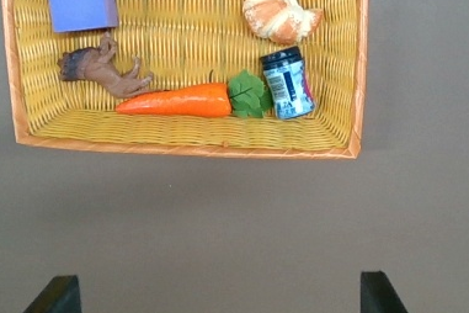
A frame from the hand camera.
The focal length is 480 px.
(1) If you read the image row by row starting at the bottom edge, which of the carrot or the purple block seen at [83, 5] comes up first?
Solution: the carrot
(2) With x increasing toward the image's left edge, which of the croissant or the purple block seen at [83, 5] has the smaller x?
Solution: the croissant
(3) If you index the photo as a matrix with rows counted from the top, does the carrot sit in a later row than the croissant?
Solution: yes
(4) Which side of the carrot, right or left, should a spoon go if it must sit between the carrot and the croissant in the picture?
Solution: right
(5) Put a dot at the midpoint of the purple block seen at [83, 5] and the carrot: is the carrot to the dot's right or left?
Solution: right
